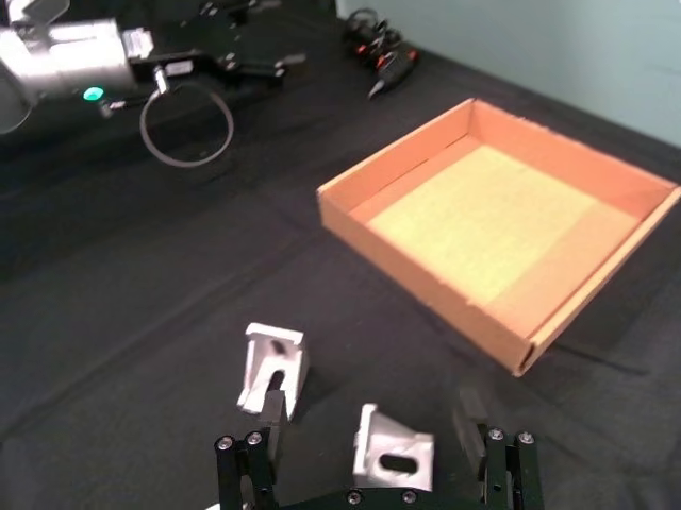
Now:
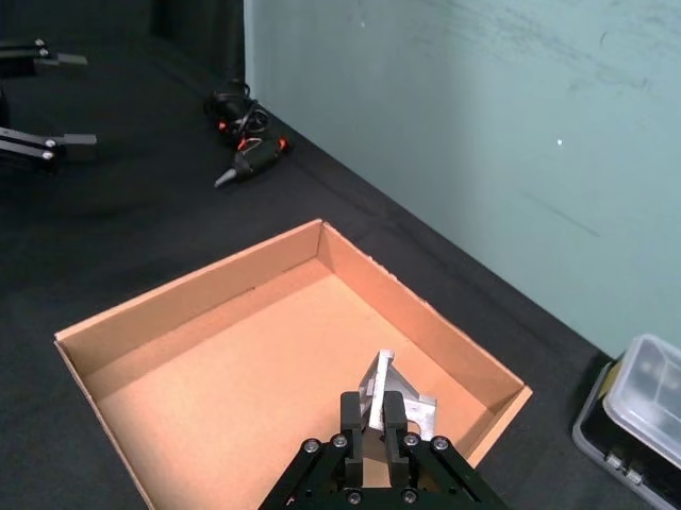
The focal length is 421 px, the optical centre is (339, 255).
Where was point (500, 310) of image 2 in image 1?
[639, 153]
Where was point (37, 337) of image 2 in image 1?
[289, 209]
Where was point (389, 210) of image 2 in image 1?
[519, 93]
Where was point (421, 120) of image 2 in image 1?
[525, 18]
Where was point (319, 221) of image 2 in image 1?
[470, 100]
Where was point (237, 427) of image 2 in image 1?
[447, 243]
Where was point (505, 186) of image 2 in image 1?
[623, 63]
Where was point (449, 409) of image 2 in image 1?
[606, 222]
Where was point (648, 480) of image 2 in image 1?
out of view
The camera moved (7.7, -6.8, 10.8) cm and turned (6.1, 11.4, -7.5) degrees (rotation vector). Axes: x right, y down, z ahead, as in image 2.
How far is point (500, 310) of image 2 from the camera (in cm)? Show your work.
In image 1: (639, 153)
Lens distortion: small
Corrected for the turn = (639, 153) rotated by (-6.1, -11.4, 7.5) degrees = (530, 238)
Shift in y = 238 - 310 = -72 px
Pixels from centre = 238 - 255 = -17 px
Depth = (focal length × move down - pixels from centre × move ahead) / shift = (421 × (-6.8) - (-17) × 10.8) / (-72) = (-2862.8 - (-183.6)) / (-72) = -2679.2 / (-72) = 37.2 cm
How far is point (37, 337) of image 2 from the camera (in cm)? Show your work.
In image 1: (289, 209)
Lens distortion: small
Corrected for the turn = (289, 209) rotated by (-6.1, -11.4, 7.5) degrees = (205, 241)
Shift in x = 205 - 37 = 168 px
Pixels from centre = 205 - 339 = -134 px
Depth = (focal length × move right - pixels from centre × move ahead) / shift = (421 × 7.7 - (-134) × 10.8) / 168 = (3241.7 - (-1447.2)) / 168 = 4688.9 / 168 = 27.9 cm
